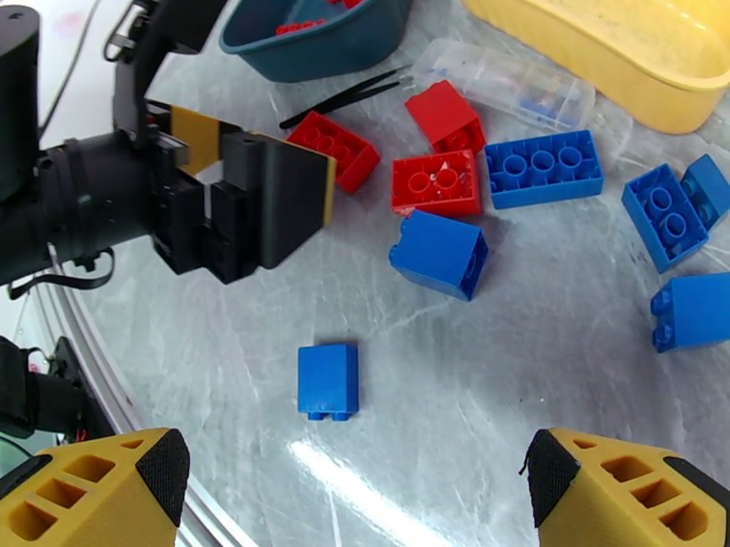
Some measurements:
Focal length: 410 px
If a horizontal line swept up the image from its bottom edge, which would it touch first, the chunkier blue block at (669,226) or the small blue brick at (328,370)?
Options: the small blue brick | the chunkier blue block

the small blue brick

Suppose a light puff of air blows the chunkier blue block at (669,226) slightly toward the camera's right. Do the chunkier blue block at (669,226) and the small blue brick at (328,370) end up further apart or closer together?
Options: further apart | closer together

further apart

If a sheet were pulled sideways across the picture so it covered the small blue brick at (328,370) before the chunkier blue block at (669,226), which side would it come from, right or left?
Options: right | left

left

